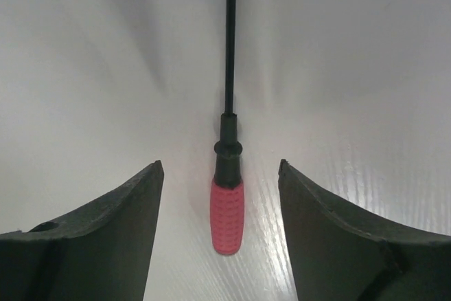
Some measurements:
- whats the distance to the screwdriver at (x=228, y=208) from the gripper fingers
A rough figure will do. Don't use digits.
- four centimetres
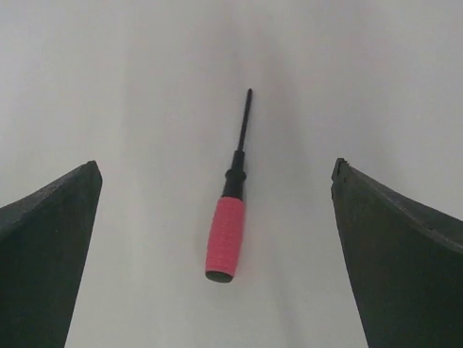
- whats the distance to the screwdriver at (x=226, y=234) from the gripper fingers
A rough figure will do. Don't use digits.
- thirteen centimetres
